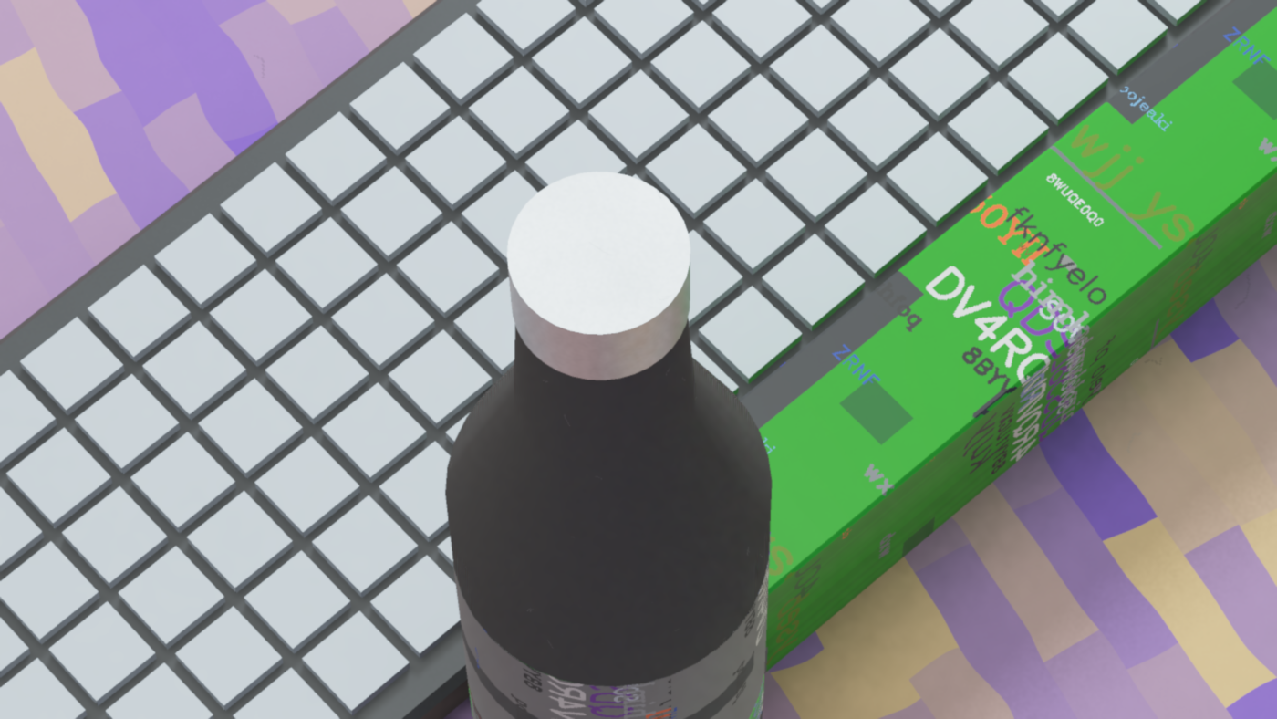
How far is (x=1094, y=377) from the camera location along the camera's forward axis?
919 millimetres

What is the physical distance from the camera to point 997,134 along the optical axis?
3.089ft

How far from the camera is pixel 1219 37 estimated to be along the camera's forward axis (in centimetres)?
92.0

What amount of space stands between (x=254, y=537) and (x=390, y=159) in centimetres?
9.8

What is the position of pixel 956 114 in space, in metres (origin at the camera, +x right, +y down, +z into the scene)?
(0.072, -0.055, 0.947)

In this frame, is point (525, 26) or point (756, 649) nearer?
point (756, 649)

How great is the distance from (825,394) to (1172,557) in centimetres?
9.0

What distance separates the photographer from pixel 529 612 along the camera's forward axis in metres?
0.759

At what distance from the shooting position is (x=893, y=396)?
88.3 cm

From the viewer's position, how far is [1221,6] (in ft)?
3.146

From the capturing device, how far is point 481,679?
81.4 centimetres

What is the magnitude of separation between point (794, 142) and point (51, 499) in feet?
0.603

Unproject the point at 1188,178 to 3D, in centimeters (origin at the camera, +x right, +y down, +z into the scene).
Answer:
(11.8, -3.9, 90.5)

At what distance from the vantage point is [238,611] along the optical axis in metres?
0.893

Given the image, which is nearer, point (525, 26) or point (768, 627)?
point (768, 627)

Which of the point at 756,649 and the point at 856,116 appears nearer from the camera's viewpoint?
the point at 756,649

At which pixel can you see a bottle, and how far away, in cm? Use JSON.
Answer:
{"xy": [608, 483], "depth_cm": 73.0}
